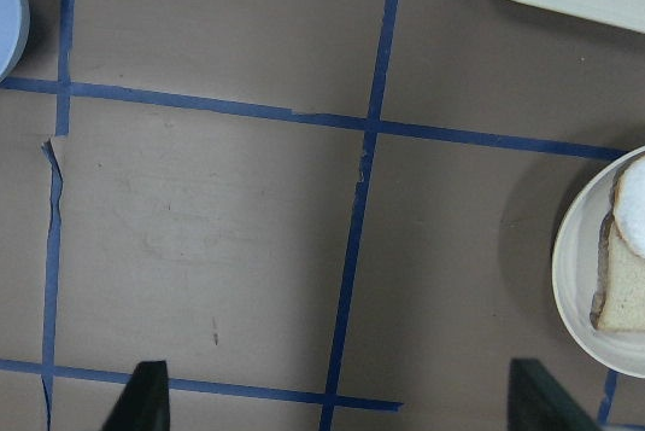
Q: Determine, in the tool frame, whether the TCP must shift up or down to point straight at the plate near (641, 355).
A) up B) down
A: B)
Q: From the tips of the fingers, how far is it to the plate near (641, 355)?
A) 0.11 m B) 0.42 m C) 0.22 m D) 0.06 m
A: B)
